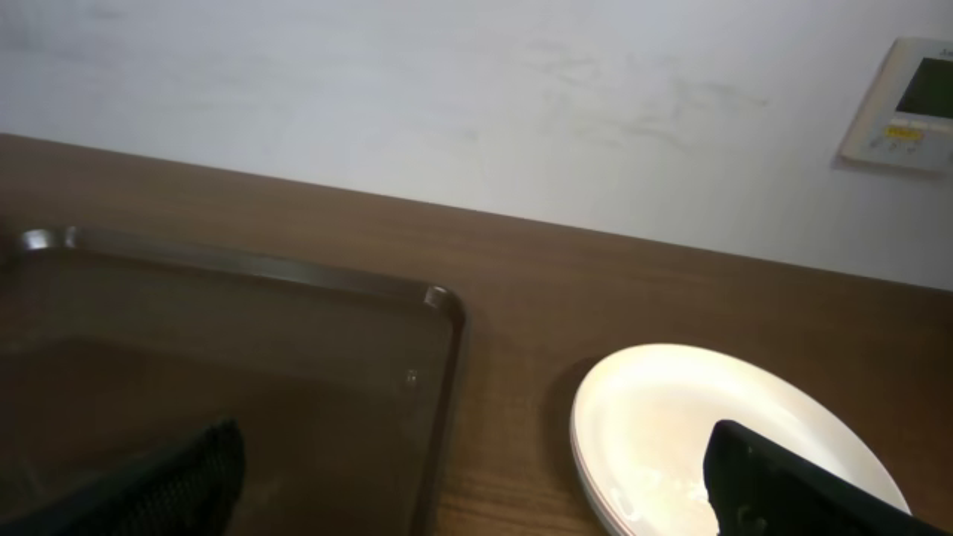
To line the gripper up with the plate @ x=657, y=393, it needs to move 0.132 m to the right.
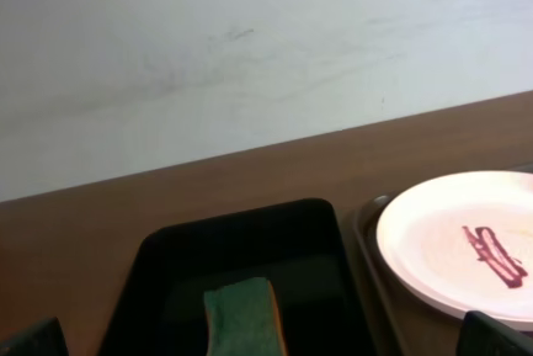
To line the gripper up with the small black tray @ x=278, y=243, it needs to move 0.014 m to the right.
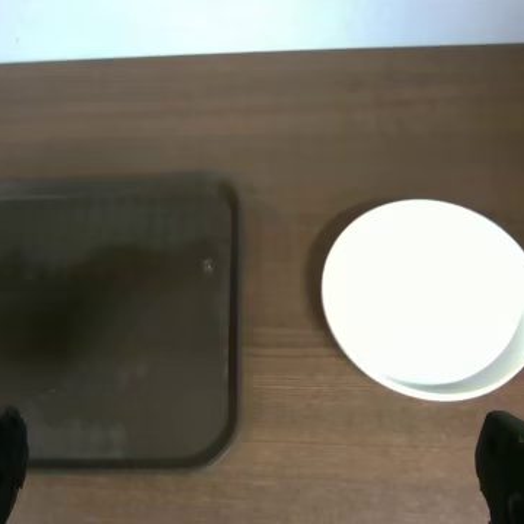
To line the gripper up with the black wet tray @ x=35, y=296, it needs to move 0.213 m to the left.
